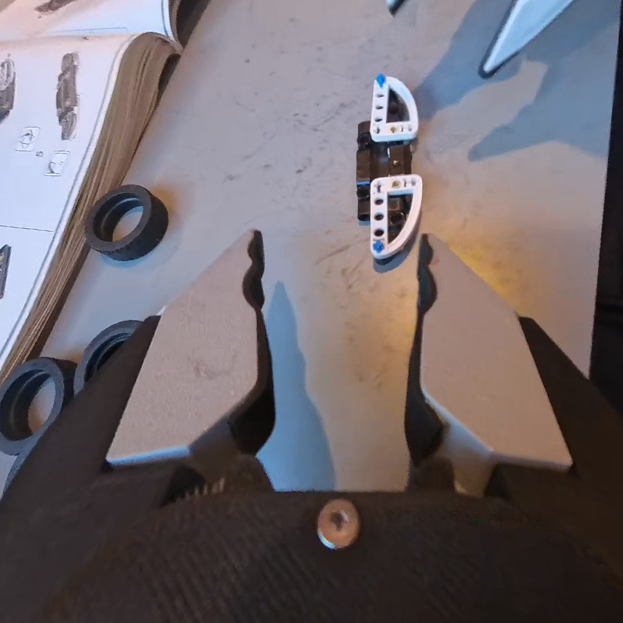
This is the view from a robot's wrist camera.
The segment joining the surface at (509,382) and the surface at (614,261) has a length of 223 millimeters.
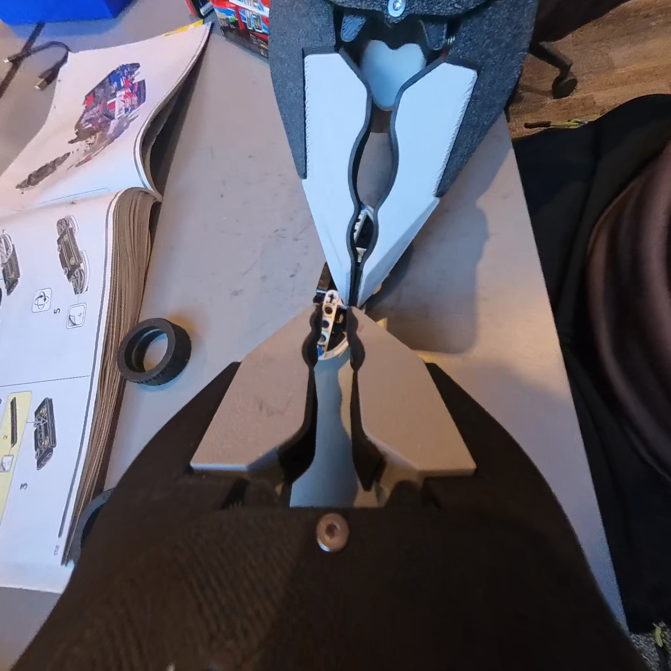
The segment joining the surface at (74,440) and the surface at (451,73) has a length of 256 millimeters.
